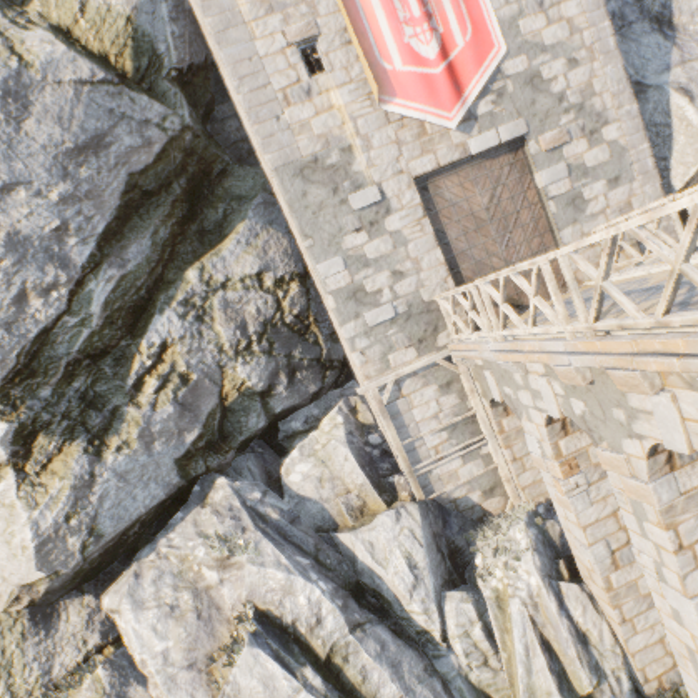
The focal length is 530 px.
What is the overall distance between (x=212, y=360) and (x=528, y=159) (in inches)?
365

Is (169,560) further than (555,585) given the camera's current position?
Yes

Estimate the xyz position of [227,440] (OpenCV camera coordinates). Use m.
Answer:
(-3.07, 2.43, 13.85)

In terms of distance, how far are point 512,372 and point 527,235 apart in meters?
5.04

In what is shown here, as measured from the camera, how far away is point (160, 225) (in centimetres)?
1394

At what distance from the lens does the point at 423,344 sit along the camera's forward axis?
43.1 ft

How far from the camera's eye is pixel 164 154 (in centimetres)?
1394

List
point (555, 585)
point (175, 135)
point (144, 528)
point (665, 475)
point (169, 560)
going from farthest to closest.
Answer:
point (175, 135) > point (144, 528) > point (169, 560) > point (555, 585) > point (665, 475)

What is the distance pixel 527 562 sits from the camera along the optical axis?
11.1 meters

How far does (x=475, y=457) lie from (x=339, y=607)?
4995mm

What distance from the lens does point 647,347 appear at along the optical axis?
522 cm

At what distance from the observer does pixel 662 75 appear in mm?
14709

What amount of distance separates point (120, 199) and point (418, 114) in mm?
7169

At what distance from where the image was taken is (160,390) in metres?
12.8

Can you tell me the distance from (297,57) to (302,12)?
37.7 inches

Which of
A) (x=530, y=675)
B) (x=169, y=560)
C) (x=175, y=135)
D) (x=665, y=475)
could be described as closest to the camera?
(x=665, y=475)

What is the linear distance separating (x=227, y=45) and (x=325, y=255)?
192 inches

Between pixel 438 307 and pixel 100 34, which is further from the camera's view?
pixel 100 34

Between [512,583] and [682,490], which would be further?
[512,583]

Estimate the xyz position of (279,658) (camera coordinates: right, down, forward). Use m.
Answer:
(-1.41, 6.33, 10.35)

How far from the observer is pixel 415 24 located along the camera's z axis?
1289cm

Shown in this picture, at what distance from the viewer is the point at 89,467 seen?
471 inches

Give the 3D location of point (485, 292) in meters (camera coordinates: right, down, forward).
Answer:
(2.44, -0.95, 9.39)
